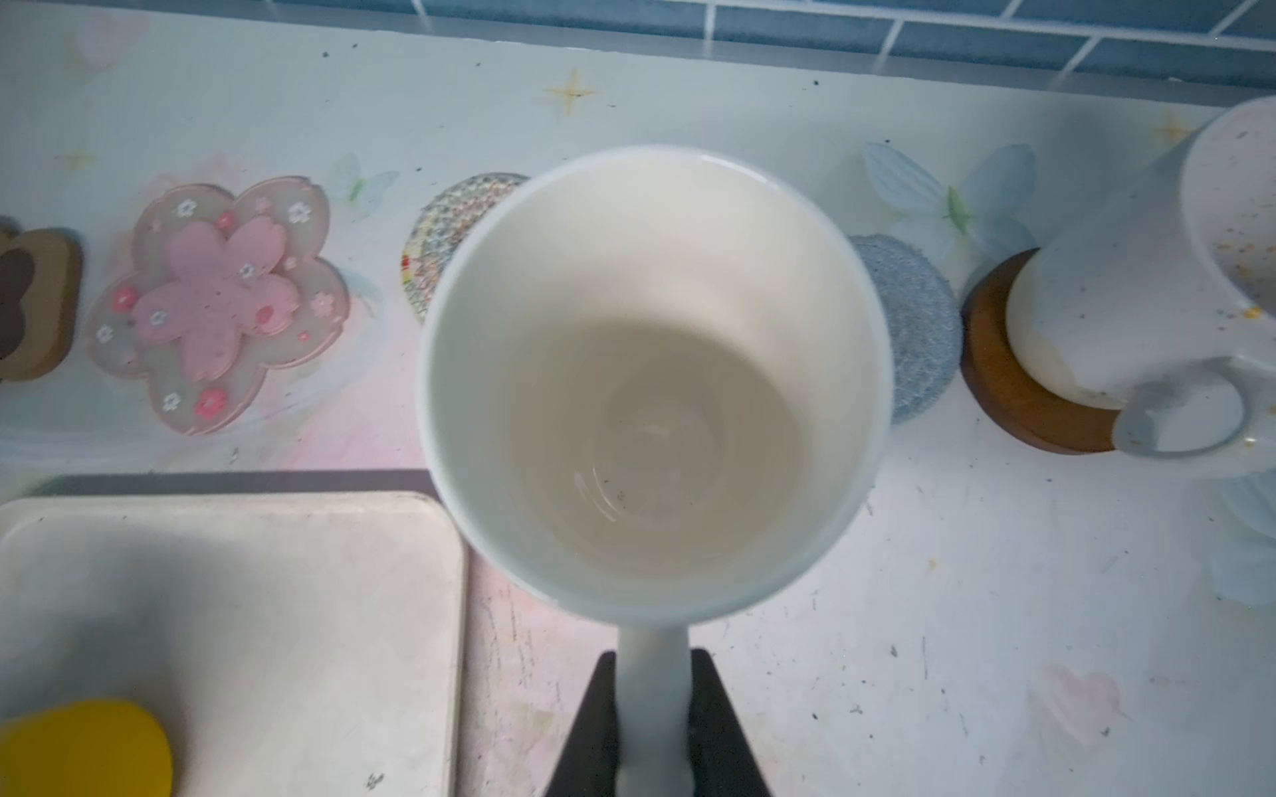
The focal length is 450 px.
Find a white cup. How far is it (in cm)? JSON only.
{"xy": [1140, 305], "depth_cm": 17.0}
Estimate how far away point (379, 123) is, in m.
0.298
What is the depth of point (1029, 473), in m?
0.241
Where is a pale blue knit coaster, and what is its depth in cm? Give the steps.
Pixel: (919, 303)
Edges: (896, 238), (934, 401)
Apparent size = sqrt((934 - 896)^2 + (401 - 238)^2) = 167 px
Physical size ≈ 9.4 cm
Depth = focal length * physical size / apparent size = 450 * 9.4 / 167 = 25.3 cm
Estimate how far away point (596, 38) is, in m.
0.319
